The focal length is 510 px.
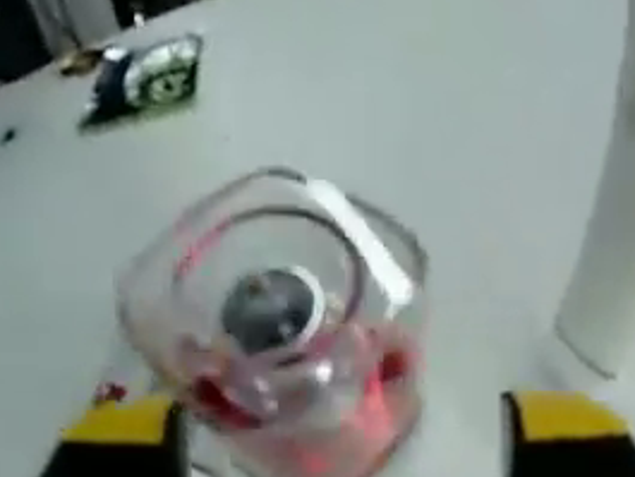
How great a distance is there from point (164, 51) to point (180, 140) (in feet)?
0.556

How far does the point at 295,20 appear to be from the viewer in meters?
0.492

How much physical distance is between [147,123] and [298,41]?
16.6cm

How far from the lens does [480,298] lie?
24.5 centimetres

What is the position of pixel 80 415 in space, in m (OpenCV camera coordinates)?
(-0.124, 0.096, 0.231)

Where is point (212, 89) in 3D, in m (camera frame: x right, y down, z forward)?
(-0.094, -0.128, 0.419)

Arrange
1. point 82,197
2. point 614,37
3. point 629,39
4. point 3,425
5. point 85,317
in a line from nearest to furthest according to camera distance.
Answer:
point 629,39
point 3,425
point 85,317
point 82,197
point 614,37

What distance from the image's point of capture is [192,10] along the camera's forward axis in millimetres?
562

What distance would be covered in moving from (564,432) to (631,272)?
7.7 centimetres

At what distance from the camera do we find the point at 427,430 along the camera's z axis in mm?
206

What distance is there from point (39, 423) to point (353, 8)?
1.560 ft

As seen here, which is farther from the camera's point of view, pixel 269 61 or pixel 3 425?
pixel 269 61

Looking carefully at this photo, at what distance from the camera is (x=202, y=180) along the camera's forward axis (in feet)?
1.112

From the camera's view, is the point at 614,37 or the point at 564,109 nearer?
the point at 564,109

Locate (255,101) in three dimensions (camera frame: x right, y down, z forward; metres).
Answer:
(-0.052, -0.110, 0.396)

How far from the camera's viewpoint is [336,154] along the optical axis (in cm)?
33.5

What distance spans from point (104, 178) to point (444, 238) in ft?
0.830

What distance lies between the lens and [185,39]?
49.4 centimetres

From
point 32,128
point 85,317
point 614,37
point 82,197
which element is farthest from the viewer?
point 32,128

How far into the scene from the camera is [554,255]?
254mm

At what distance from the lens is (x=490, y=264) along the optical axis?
258mm

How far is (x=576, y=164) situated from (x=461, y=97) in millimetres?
107
